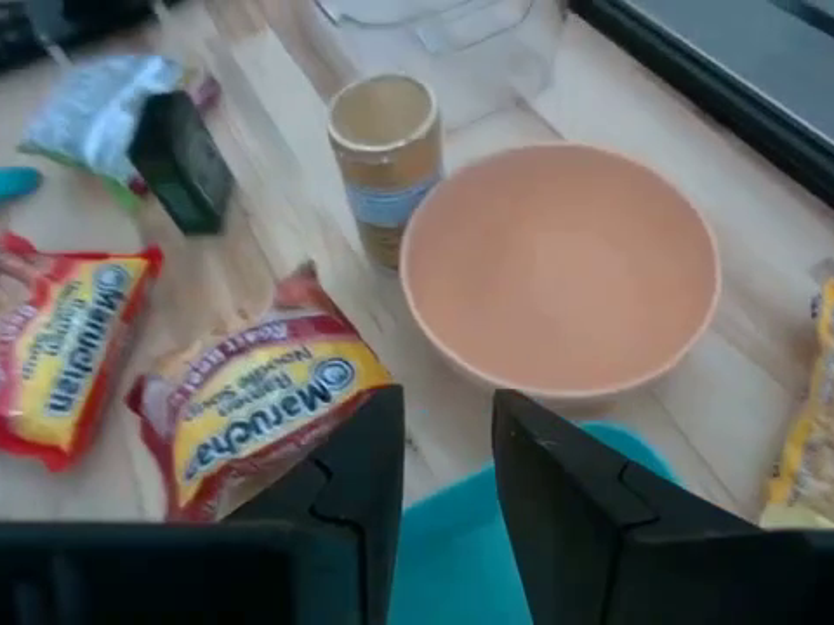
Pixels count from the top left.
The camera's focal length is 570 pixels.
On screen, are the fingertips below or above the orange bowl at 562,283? Below.
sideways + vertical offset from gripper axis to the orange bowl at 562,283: 86 millimeters right, 44 millimeters down.
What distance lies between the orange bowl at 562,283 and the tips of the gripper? Roughly 243 millimeters.
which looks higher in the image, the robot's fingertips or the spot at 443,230 The spot at 443,230.
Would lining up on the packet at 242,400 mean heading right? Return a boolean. False
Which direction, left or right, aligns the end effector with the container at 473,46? Right.
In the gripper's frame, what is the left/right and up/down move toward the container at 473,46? 38 millimeters right, 92 millimeters up.
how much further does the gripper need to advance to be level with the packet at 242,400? Roughly 146 millimeters.
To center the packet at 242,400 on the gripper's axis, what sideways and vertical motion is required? 87 millimeters left, 80 millimeters down.
